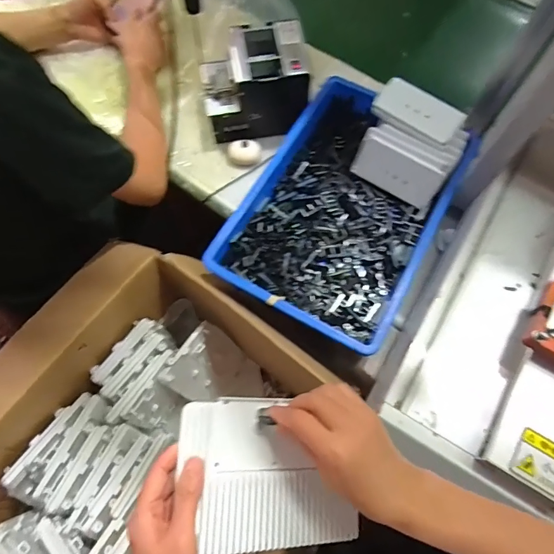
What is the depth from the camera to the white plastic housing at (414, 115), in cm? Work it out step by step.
Edge pixels: (379, 92), (455, 133)
Physical size across the line of sight ≈ 14.4 cm
Size in the image = √((455 − 379)² + (133 − 92)²) = 86 px
Focal length ≈ 410 px
Distance = focal length × physical size ÷ size in the image = 410 × 14.4 ÷ 86 = 68.7 cm
